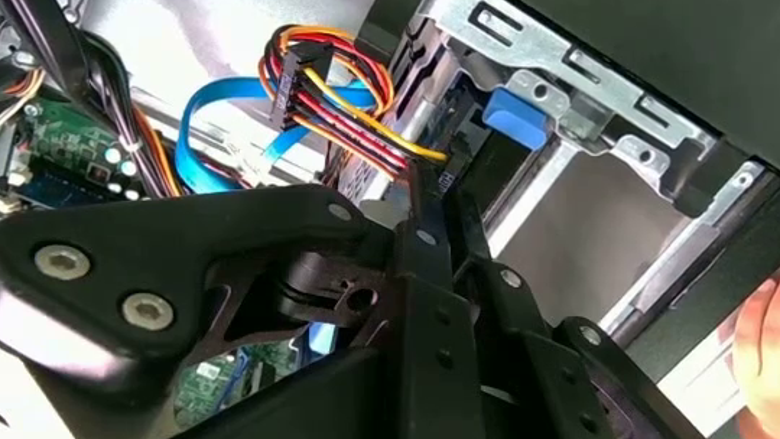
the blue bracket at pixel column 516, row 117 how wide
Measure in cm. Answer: 1.0 cm or so.
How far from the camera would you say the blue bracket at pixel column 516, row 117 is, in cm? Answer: The blue bracket at pixel column 516, row 117 sits about 14.3 cm away.
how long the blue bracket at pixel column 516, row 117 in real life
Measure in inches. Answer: 0.7 in.
